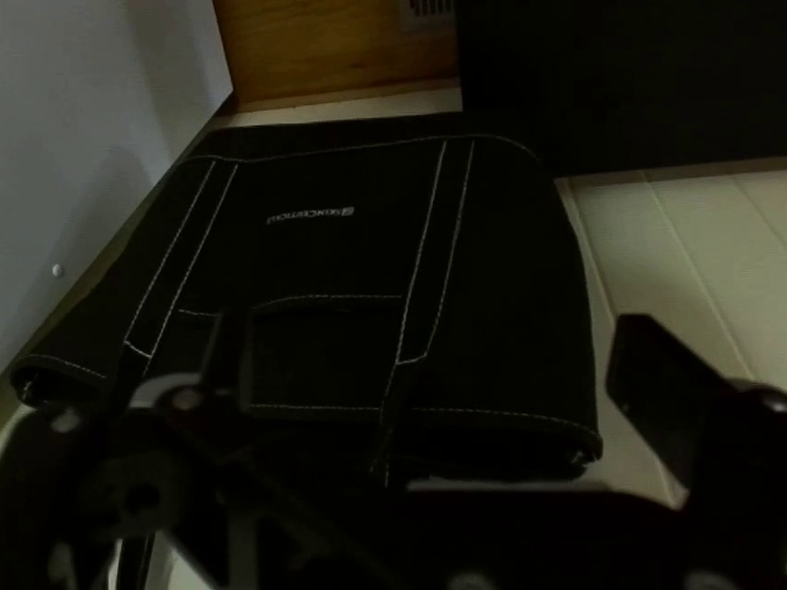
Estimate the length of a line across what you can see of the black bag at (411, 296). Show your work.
Real size ≈ 40.5 cm
Endpoints: (88, 296), (586, 296)
Size in the image = 586 − 88 = 498 px
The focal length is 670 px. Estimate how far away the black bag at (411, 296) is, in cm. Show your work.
Depth = focal length × real size / size in the image = 670 × 40.5 / 498 = 54.5 cm
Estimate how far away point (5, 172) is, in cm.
61.0
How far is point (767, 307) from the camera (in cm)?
56.8
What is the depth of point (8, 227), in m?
0.61
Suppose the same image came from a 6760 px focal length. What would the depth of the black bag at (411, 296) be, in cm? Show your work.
Depth = focal length × real size / size in the image = 6760 × 40.5 / 498 = 549.8 cm
